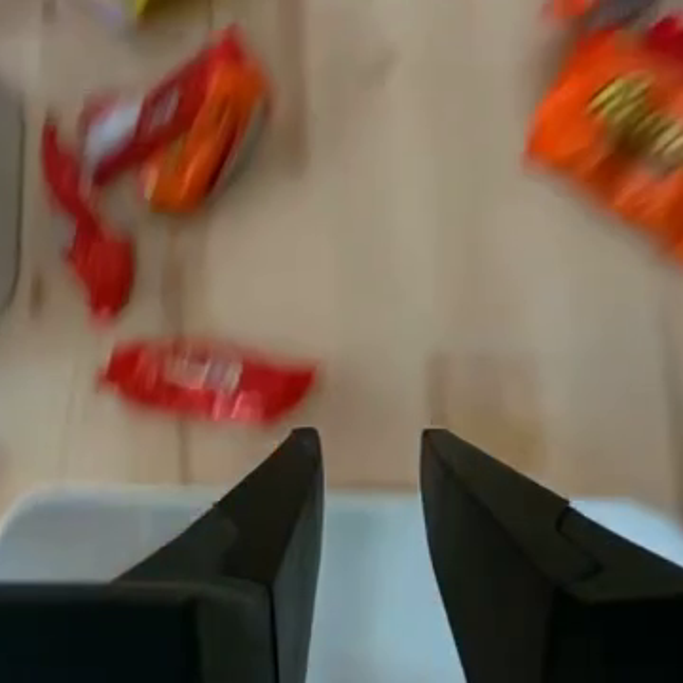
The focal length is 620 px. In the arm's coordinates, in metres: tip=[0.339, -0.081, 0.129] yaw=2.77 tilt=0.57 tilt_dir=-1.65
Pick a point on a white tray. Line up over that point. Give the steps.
White tray: at (367, 568)
Going straight down, the gripper lands at: (406, 460)
Error right in the picture ≈ -0.016 m
Error up in the picture ≈ -0.041 m
Picture right, in the arm's axes = (cos(yaw), sin(yaw)) = (cos(2.77), sin(2.77)) = (-0.932, 0.363)
Picture up, in the arm's axes = (-sin(yaw), cos(yaw)) = (-0.363, -0.932)
Move = error right × picture right + error up × picture up = -0.016 × (-0.932, 0.363) + (-0.041) × (-0.363, -0.932) = (0.030, 0.032) m
Target = tip + move = (0.339, -0.081) + (0.030, 0.032) = (0.369, -0.049) m
Distance to move = √(0.030² + 0.032²) = 0.044 m
Lined up before the move (within 0.02 m)? 0.044 ≥ 0.02, so no
